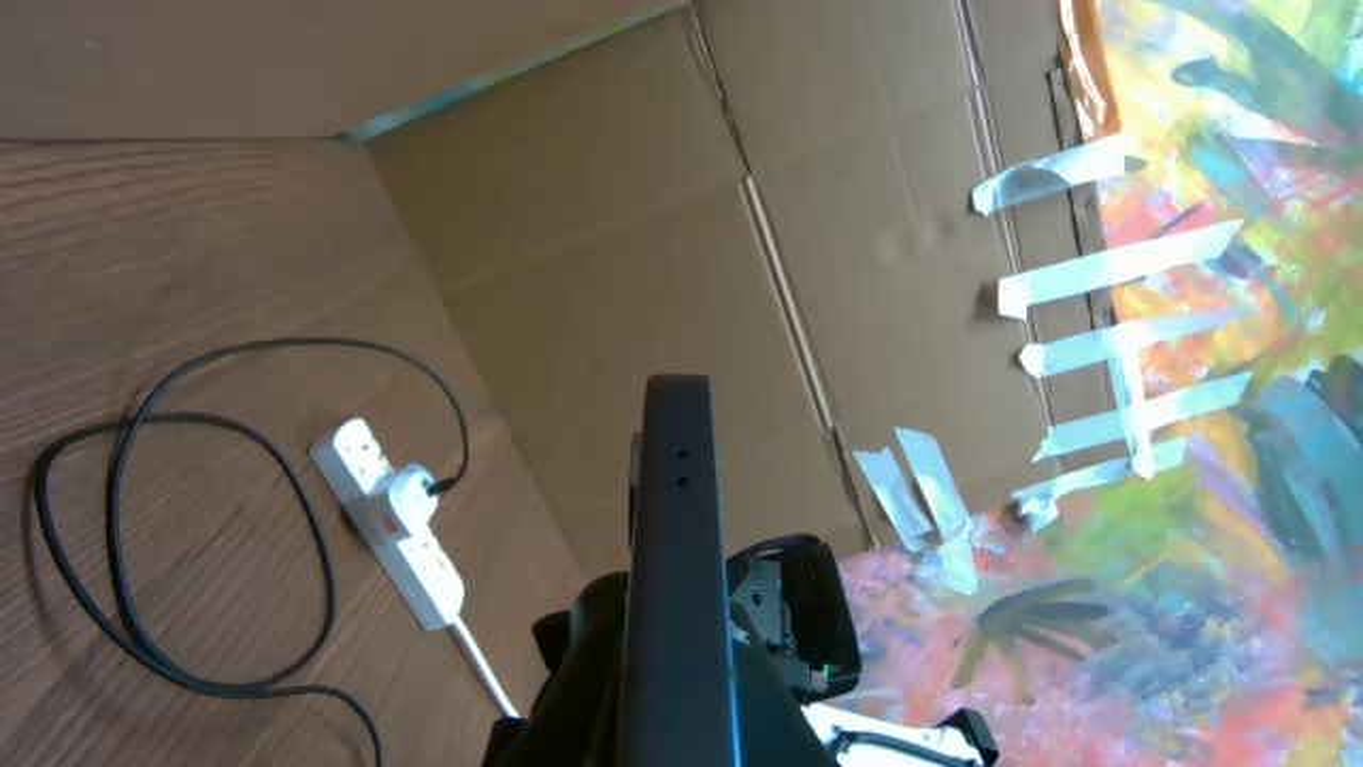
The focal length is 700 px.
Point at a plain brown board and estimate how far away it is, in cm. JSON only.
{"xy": [565, 182], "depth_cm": 88.6}
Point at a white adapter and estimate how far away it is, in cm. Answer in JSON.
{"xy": [386, 497], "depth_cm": 57.1}
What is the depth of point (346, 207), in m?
0.770
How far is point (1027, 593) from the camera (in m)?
1.116
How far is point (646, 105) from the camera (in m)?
0.852
